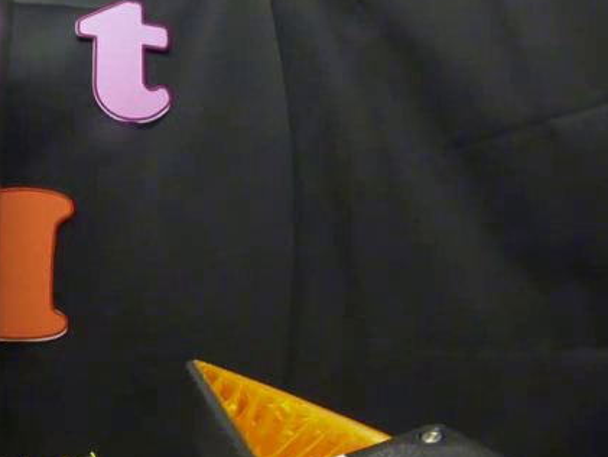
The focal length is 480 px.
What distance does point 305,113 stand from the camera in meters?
0.958

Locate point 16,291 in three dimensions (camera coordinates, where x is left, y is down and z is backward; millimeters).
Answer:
(470, 139, -664)

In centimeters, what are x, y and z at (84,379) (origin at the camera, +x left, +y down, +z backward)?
(36.0, 32.6, -73.2)

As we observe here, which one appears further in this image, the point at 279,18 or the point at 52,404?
the point at 279,18

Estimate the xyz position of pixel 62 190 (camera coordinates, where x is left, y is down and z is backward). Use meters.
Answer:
(0.415, -0.071, -0.711)

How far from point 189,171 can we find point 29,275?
0.366m

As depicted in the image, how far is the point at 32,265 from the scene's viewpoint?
0.679 metres

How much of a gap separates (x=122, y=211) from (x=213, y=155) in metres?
0.216

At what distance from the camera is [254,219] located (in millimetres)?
901

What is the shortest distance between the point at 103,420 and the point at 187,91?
73.9 cm

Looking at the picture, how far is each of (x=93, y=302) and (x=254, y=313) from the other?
314 mm

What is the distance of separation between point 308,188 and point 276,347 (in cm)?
36.3

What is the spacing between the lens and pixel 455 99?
0.704 m

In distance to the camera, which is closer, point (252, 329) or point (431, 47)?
point (431, 47)

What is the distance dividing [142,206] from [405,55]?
1.883ft

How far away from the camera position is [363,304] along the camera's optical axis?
0.840m

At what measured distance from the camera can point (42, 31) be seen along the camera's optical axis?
68.4cm

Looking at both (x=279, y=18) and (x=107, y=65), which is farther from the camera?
(x=279, y=18)

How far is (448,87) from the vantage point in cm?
71.3

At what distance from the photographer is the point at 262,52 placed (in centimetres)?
93.6

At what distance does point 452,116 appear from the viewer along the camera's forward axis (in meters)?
0.715
